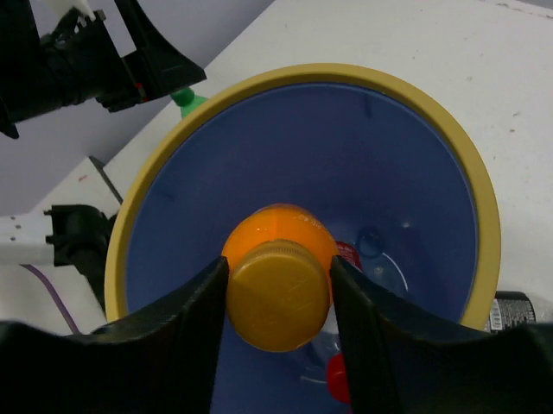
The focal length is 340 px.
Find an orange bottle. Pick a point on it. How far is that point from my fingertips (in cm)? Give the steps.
Where the fingertips would meet: pixel (280, 253), depth ≈ 14.9 cm
Orange bottle: pixel (279, 252), depth ≈ 12.5 cm
Forward = object depth - fingertip depth = 12.5 - 14.9 = -2.4 cm
Right of the fingertips ≈ 0.0 cm
Down from the fingertips ≈ -0.3 cm
Straight-line distance = √(forward² + right² + down²) = √((-2.4)² + 0.0² + (-0.3)²) = 2.4 cm
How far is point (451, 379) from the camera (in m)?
0.050
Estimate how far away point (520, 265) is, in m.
0.392
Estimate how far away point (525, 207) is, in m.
0.413
